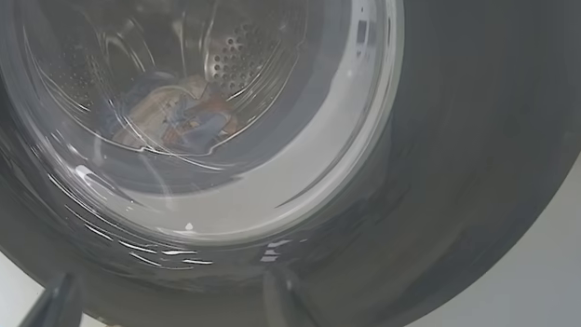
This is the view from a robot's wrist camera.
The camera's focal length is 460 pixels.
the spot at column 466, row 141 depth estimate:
294 millimeters
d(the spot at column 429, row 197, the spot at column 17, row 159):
335 millimeters
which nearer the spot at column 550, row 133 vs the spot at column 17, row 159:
the spot at column 550, row 133
